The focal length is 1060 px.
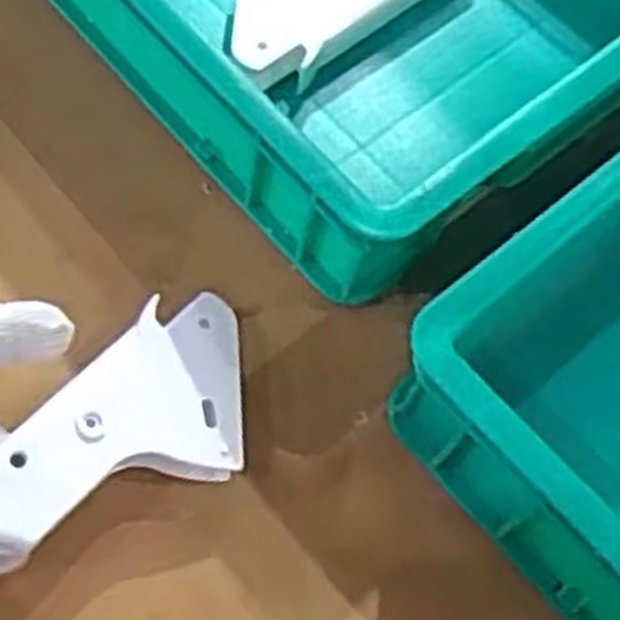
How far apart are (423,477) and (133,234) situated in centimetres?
16.0

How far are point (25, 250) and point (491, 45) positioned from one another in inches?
9.99

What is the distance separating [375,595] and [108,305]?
0.159 m

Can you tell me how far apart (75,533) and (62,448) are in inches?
1.61

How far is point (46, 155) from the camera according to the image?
474 millimetres

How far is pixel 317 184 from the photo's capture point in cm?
40.4

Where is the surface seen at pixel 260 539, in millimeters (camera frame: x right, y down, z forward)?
(-20, 89, 424)

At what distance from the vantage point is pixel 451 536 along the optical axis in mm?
428

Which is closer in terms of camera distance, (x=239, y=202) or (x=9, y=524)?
(x=9, y=524)

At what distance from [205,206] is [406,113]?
0.110 metres

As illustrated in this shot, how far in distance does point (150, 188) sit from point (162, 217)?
0.015 meters

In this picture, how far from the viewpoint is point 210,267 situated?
1.522 ft

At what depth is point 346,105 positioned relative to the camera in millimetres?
507

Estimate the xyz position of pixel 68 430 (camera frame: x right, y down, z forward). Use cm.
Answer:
(-9.0, 4.5, 39.1)

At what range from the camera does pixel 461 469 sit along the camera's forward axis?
16.71 inches

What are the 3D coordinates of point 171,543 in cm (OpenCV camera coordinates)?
(-5.5, 9.0, 41.6)

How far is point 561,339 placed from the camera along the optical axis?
18.46 inches

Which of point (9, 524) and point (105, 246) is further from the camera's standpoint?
point (105, 246)

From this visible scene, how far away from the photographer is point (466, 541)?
428mm

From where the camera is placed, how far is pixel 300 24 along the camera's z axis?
1.616 ft
